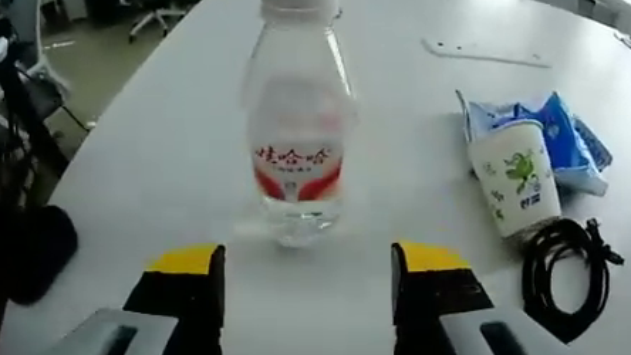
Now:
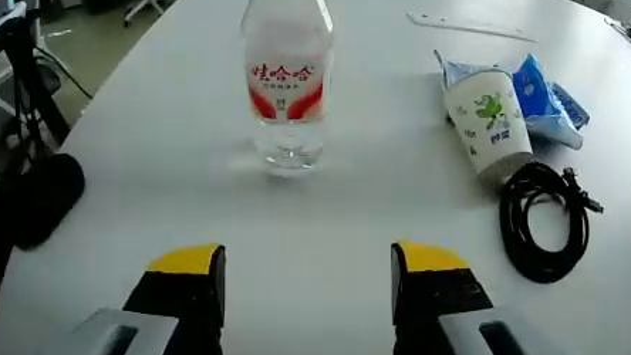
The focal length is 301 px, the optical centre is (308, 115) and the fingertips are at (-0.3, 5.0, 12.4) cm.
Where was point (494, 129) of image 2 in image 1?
[524, 193]
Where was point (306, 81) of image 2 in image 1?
[321, 164]
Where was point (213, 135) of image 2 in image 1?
[216, 189]
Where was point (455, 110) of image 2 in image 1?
[482, 166]
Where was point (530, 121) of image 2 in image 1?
[558, 173]
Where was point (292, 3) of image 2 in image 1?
[300, 57]
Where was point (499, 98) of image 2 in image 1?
[531, 156]
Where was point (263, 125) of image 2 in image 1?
[270, 202]
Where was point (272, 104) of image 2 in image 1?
[280, 186]
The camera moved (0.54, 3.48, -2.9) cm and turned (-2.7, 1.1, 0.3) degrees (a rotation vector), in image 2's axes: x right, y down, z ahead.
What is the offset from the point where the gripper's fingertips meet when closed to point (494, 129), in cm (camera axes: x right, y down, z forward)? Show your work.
Same point in image 1: (524, 193)
Lens distortion: too large to triangulate
Depth by eye ~ 20.3 cm
Right of the camera ~ 14.6 cm
Down from the camera ~ 1.1 cm
From the fingertips = (right, down, depth) - fingertips = (14.6, 1.1, 20.3) - (-0.3, 5.0, 12.4) = (14.9, -3.9, 7.9) cm
Is that point where the fingertips would close? no
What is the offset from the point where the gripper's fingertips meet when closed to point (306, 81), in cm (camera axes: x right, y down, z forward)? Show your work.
Same point in image 1: (321, 164)
Lens distortion: small
With the camera's turn undone = (321, 164) rotated by (2.7, -1.1, -0.3) degrees = (315, 149)
Disparity in y = 149 - 81 = 68 px
Pixels from centre = 149 - 115 = 34 px
Depth = (focal length * move down - pixels from centre * move ahead) / disparity = (301 * 3.48 - 34 * (-2.9)) / 68 = (1047.48 - (-98.6)) / 68 = 1146.08 / 68 = 16.9 cm
Right of the camera = (x - centre x) * depth / focal length = (306 - 308) * 16.9 / 301 = -0.1 cm
Down from the camera = (y - centre y) * depth / focal length = (81 - 115) * 16.9 / 301 = -1.9 cm
From the fingertips = (right, down, depth) - fingertips = (-0.1, -1.9, 16.9) - (-0.3, 5.0, 12.4) = (0.2, -6.9, 4.5) cm
Is that point where the fingertips would close? no
